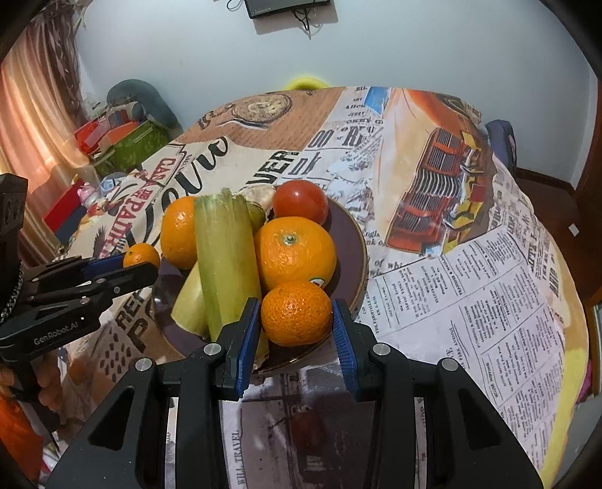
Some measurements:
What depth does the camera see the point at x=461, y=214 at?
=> 7.5 inches
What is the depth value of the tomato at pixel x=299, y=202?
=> 7.3 inches
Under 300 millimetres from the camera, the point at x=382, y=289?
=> Yes
